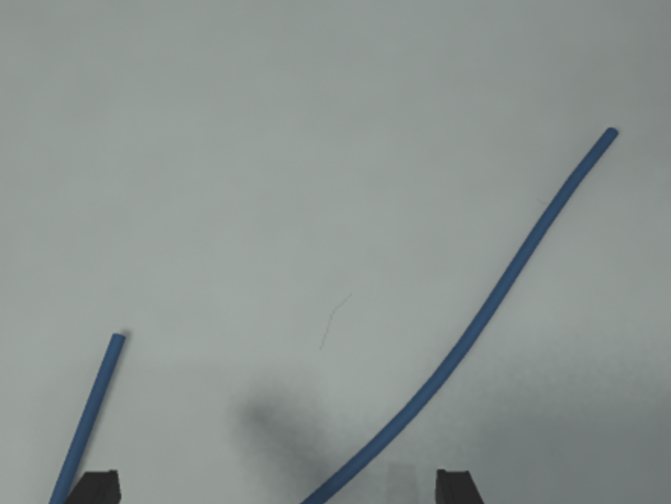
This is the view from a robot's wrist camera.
Depth check: which is nearer the camera, the spot at (419, 327) or the spot at (125, 32)? -> the spot at (419, 327)
How far apart are the spot at (437, 275) and the spot at (321, 481) in real space, point to point? (in cm) -> approximately 7.2 cm
How far is the spot at (419, 327) from the spot at (497, 219)? (in cm) -> approximately 4.5 cm
